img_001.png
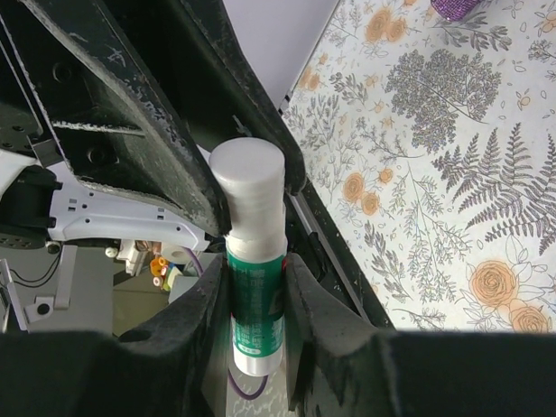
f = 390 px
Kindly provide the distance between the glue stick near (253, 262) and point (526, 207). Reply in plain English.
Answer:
Somewhere around 302 mm.
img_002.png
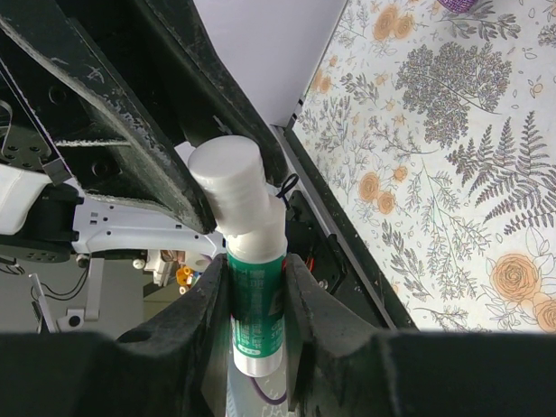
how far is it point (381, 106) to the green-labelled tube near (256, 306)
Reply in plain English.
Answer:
About 443 mm apart.
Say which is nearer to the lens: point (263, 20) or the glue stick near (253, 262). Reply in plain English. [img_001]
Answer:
The glue stick near (253, 262), I think.
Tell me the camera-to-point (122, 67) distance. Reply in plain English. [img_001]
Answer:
It's 102 mm away.
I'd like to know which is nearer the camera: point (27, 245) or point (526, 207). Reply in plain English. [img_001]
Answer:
Point (526, 207) is nearer the lens.
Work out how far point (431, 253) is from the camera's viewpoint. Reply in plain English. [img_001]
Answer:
Looks like 399 mm.
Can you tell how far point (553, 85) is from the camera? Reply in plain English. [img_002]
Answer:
Roughly 324 mm from the viewpoint.
